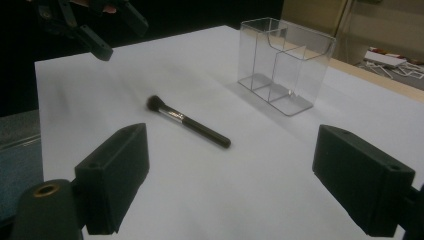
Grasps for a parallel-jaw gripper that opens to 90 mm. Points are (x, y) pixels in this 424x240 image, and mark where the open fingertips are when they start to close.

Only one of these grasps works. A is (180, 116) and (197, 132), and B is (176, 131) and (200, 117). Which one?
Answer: B

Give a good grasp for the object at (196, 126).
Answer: [[177, 128], [194, 117]]

